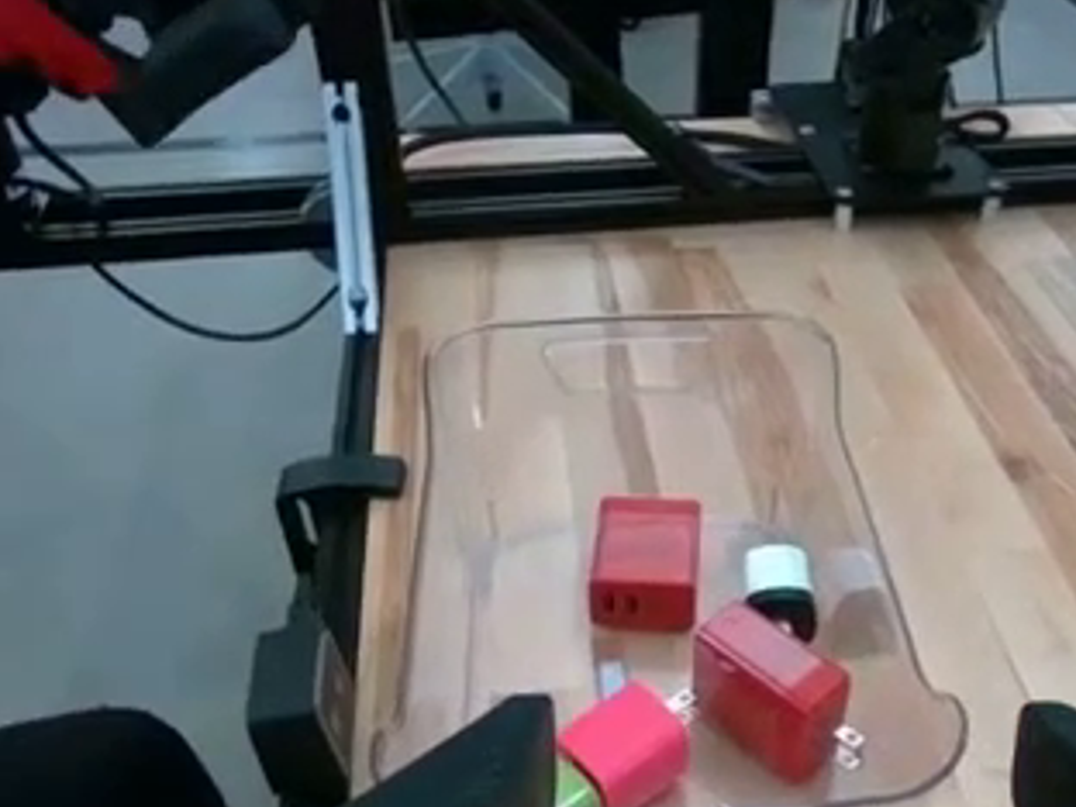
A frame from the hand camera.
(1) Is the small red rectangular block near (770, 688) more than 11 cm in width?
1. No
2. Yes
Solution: 1. No
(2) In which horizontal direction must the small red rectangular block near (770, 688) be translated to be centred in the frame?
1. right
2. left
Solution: 2. left
